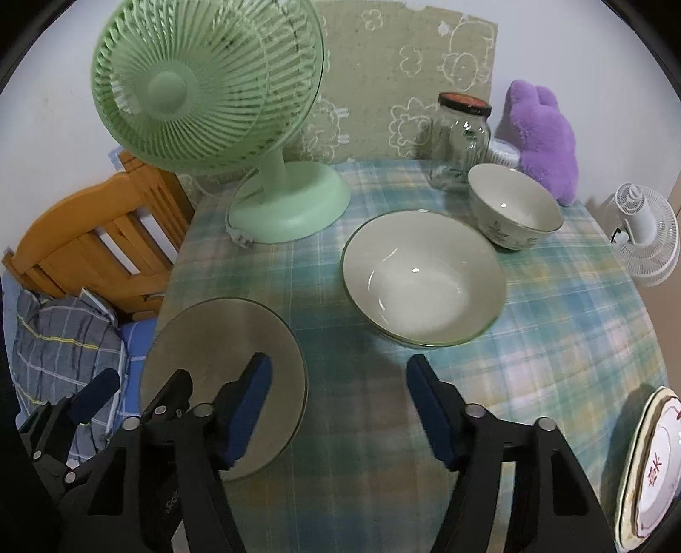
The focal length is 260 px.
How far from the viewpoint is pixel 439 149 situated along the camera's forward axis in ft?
0.968

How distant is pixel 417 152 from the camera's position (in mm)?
398

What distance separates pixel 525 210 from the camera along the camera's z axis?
0.262m

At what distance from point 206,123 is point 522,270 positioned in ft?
1.137

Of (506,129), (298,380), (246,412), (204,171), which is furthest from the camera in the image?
(506,129)

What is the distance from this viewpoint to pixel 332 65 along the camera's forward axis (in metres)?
0.269

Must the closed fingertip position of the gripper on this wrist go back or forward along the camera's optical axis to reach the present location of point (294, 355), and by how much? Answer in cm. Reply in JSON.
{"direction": "forward", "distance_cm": 2.3}

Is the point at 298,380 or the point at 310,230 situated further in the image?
the point at 310,230

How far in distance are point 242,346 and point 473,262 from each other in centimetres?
19.5

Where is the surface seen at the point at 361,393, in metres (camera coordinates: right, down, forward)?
(0.019, 0.083, 0.202)

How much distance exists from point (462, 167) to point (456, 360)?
0.808 ft

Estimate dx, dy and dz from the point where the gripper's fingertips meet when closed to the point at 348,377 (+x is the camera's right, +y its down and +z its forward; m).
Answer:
(0.007, 0.035, 0.081)

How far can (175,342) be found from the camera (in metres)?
0.167

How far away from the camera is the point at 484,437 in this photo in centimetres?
6.0

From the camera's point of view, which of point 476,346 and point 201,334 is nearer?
point 201,334

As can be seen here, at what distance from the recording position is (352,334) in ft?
0.763

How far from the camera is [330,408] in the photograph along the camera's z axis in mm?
197

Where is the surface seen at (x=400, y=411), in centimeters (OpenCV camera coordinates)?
(5.0, 9.5, 19.0)

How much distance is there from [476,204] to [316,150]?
0.276 m

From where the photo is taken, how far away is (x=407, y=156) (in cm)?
40.5

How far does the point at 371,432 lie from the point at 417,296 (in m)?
0.123

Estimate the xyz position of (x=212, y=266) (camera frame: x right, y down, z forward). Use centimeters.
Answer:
(-15.4, -3.0, 29.3)

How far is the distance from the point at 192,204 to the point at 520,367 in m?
0.571

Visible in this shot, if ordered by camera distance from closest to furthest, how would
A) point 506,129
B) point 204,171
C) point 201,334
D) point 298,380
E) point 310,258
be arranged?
point 298,380 → point 201,334 → point 204,171 → point 310,258 → point 506,129

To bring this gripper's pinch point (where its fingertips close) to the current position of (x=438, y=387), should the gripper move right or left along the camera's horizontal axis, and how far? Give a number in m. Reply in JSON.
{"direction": "right", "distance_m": 0.036}

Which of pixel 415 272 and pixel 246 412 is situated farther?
pixel 415 272

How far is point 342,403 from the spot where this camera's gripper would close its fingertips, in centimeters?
8.8
